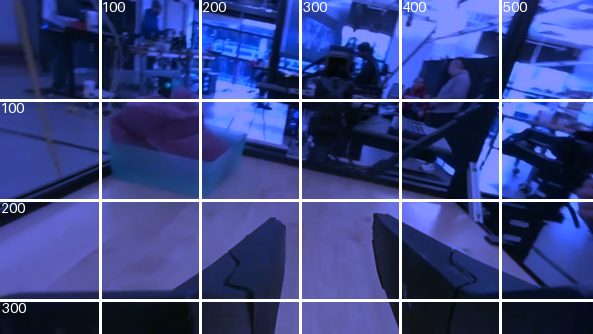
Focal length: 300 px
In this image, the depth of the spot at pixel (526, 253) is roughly 0.767 meters.
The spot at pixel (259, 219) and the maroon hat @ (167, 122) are 0.231 meters apart.
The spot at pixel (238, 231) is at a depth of 0.432 meters.
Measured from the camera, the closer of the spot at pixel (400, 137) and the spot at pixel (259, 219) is the spot at pixel (259, 219).
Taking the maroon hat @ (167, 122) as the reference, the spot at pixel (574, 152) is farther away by 0.175 meters.
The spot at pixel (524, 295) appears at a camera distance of 0.043 meters.
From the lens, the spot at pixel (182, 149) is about 0.533 meters away.
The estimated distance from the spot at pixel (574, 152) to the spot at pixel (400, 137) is 0.466 meters.
